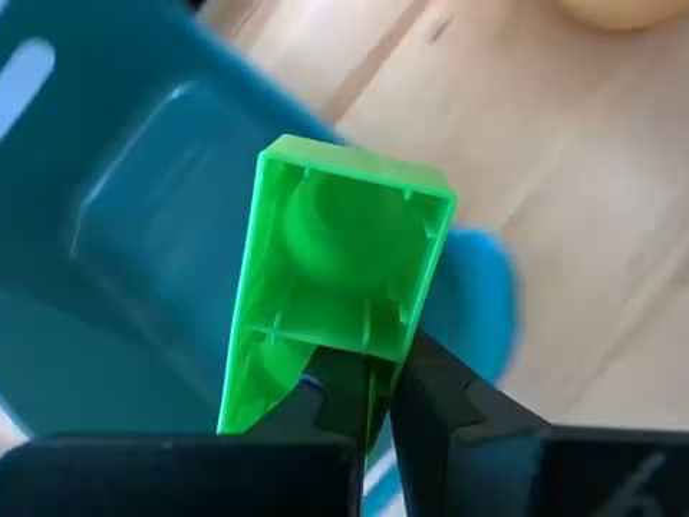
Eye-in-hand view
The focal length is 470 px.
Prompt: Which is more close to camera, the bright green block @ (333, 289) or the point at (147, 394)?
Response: The bright green block @ (333, 289).

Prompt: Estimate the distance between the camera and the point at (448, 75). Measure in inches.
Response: 8.2 in.

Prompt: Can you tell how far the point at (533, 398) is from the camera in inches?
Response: 7.7 in.

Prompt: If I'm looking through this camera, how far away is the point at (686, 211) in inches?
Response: 7.4 in.

